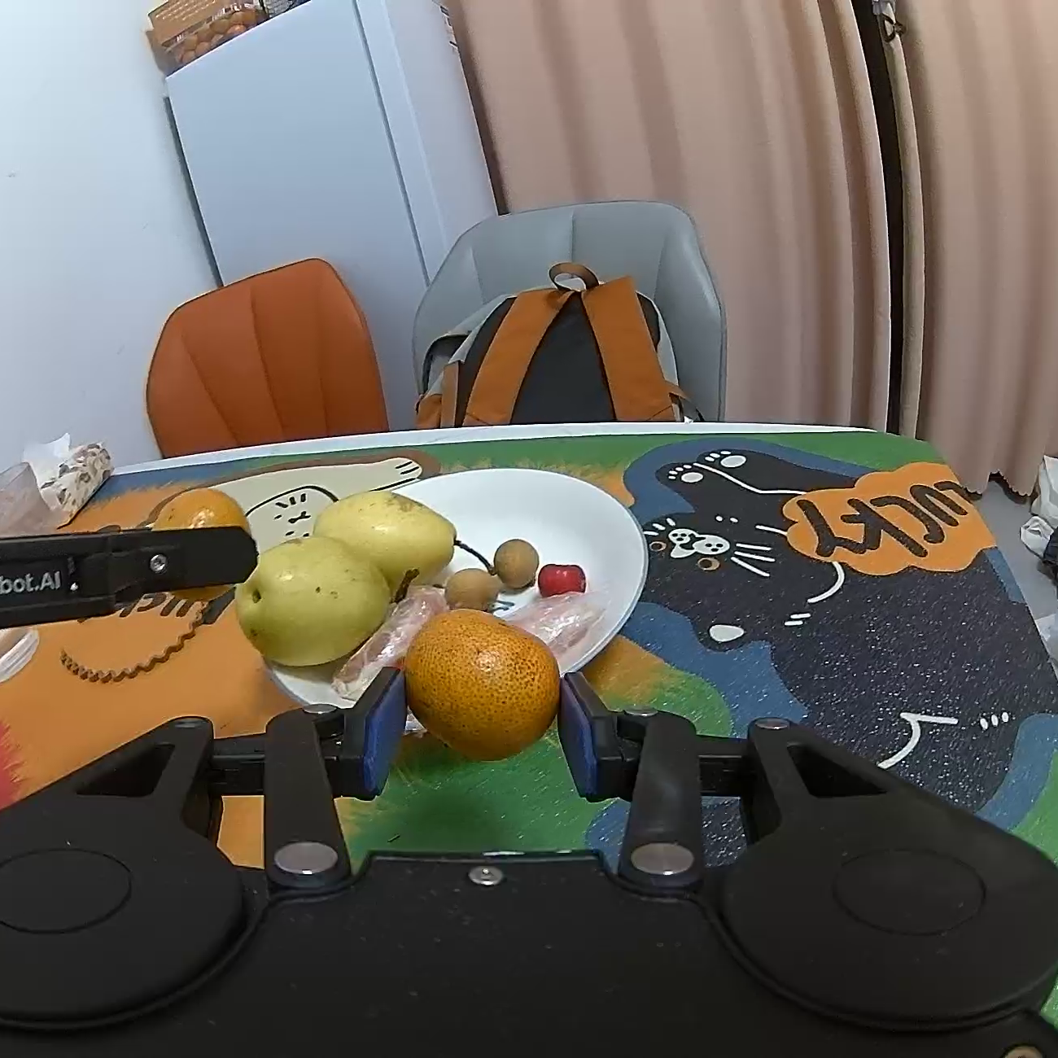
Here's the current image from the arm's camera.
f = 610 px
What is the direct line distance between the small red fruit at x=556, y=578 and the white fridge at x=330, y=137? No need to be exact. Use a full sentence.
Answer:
distance from the small red fruit at x=556, y=578 to the white fridge at x=330, y=137 is roughly 42 inches
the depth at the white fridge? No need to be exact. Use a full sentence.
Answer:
Relative to the camera, the white fridge sits at a depth of 38 inches.
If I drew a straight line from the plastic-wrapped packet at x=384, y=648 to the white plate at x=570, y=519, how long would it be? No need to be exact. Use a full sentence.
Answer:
The plastic-wrapped packet at x=384, y=648 and the white plate at x=570, y=519 are 5 inches apart.
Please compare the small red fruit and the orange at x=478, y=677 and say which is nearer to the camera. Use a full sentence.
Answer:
Measured from the camera, the closer of the small red fruit and the orange at x=478, y=677 is the orange.
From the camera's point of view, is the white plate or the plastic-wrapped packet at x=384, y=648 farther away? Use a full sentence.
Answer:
Between the white plate and the plastic-wrapped packet at x=384, y=648, the one that lies farther from the camera is the white plate.
